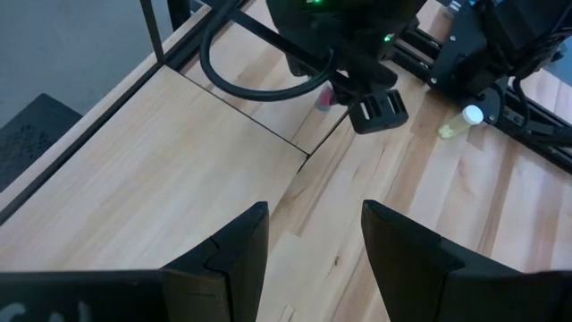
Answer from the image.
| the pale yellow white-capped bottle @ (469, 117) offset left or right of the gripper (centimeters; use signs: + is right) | 23.0 |
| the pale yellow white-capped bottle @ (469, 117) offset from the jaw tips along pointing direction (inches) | 11.3 |
